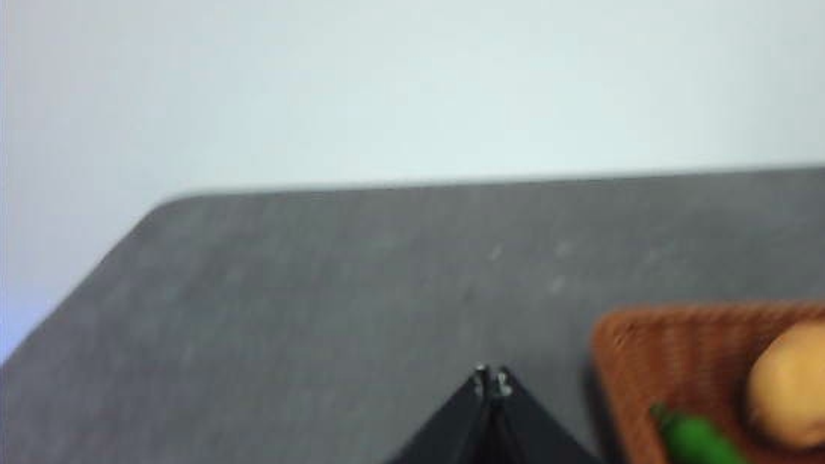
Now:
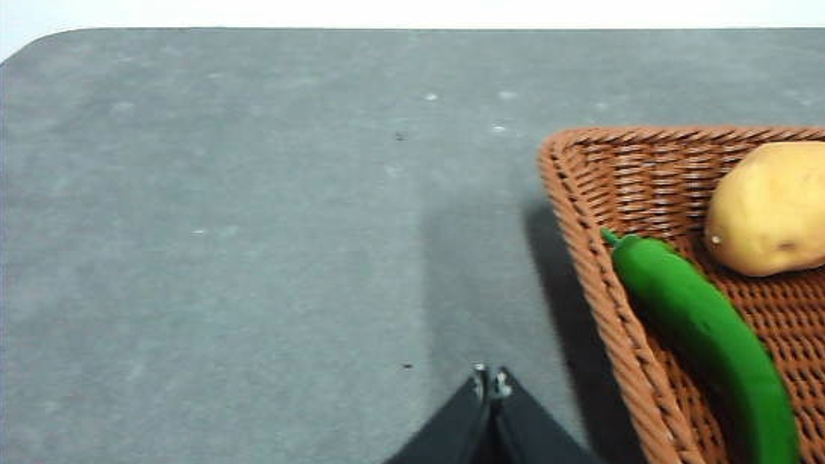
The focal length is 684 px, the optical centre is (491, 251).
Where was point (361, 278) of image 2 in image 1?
hidden
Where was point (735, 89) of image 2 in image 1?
[775, 238]
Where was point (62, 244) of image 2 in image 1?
[193, 413]
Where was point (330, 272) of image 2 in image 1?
hidden
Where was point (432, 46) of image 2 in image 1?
[495, 199]
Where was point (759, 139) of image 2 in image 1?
[791, 318]
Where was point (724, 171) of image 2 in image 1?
[760, 349]
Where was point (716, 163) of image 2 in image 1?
[752, 341]
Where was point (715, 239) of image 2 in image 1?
[753, 415]
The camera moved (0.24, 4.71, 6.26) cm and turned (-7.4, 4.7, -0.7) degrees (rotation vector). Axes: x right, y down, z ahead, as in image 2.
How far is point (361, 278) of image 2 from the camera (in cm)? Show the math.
In image 1: hidden, so can't triangulate
Estimated depth ~ 34.8 cm
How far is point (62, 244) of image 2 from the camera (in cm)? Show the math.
In image 1: (193, 413)
Lens distortion: small
Without the rotation = (193, 413) rotated by (7.4, -4.7, 0.7) degrees = (130, 322)
Parallax in y = 322 - 244 = 78 px
Pixels from centre = 322 - 251 = 71 px
Depth = (focal length * move down - pixels from centre * move ahead) / parallax = (684 * 4.71 - 71 * 6.26) / 78 = (3221.64 - 444.46) / 78 = 2777.18 / 78 = 35.6 cm
